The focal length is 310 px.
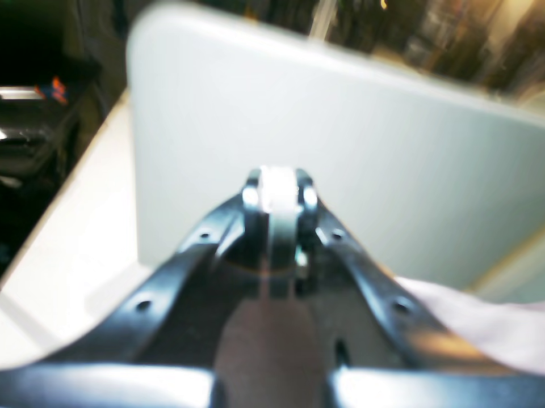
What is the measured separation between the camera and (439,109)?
279 mm

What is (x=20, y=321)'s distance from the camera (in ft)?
1.29

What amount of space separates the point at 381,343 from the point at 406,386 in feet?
0.06

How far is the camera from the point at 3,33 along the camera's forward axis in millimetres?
677

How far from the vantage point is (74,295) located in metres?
0.43

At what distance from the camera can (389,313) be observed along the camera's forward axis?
6.1 cm

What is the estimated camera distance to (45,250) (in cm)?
46.5

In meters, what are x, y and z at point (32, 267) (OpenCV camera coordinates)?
(-0.350, 0.092, 0.444)

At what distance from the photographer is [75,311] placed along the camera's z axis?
41.1cm

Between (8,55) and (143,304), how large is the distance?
93.4 cm

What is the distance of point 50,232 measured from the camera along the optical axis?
0.49 m

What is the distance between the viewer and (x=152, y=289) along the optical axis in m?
0.07

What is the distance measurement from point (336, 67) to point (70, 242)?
1.526 ft

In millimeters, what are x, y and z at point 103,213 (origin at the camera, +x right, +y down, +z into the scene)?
(-292, 16, 531)

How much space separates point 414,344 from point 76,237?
1.807ft

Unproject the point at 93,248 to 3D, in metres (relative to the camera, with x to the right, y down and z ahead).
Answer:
(-0.280, 0.070, 0.480)
